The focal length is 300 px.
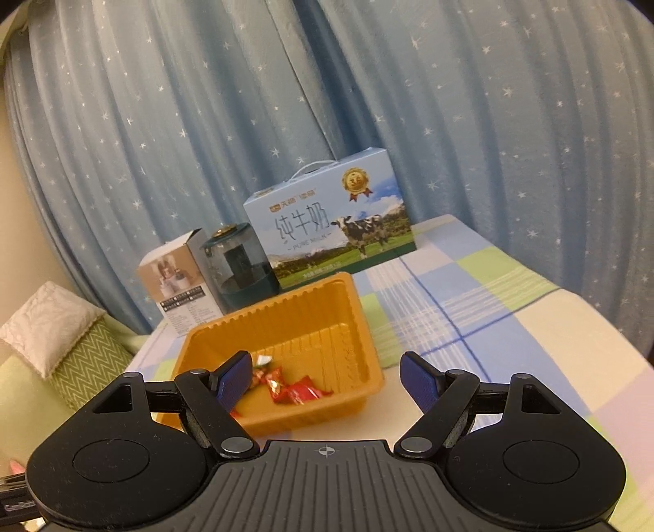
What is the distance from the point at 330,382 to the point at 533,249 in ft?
2.251

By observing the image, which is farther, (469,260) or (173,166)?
(173,166)

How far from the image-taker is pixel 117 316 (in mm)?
1291

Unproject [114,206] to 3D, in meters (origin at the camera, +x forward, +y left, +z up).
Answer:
(1.009, 0.864, 0.314)

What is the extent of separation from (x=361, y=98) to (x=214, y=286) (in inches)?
22.01

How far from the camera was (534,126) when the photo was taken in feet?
1.749

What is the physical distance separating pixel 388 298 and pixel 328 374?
0.546ft

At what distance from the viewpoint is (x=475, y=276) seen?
0.431 m

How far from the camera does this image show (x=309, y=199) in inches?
20.81

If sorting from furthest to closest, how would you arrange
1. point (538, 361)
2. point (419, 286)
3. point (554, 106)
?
1. point (554, 106)
2. point (419, 286)
3. point (538, 361)

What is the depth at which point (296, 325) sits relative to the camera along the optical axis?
447 mm

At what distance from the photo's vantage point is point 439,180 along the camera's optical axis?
688mm

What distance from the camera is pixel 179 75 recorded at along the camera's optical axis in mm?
660

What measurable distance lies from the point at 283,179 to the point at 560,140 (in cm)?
77.6

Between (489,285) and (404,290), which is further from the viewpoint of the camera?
(404,290)

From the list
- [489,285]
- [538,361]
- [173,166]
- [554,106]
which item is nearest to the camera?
[538,361]

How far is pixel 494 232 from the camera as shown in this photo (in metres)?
0.704

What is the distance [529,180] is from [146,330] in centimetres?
164.6

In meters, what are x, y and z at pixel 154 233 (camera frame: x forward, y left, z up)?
(0.969, 0.614, 0.176)

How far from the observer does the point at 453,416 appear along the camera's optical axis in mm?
67

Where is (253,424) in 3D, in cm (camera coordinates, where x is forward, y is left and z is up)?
(26.7, 6.9, -13.6)

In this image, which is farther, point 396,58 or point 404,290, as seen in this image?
point 396,58

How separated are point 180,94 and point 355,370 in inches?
34.45
